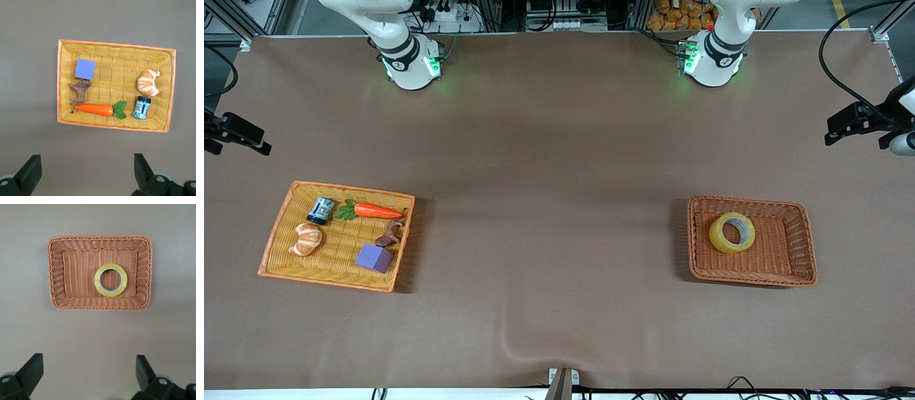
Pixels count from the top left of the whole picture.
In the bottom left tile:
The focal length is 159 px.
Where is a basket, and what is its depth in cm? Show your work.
Location: (58, 277)
Edges: (48, 273), (151, 273)
Size in the image = 151 - 48 = 103 px
Real size: about 34.7 cm
Distance = focal length * real size / size in the image = 159 * 34.7 / 103 = 53.6 cm
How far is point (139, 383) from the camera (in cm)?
14.0
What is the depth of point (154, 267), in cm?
58.6
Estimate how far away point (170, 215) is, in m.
0.550
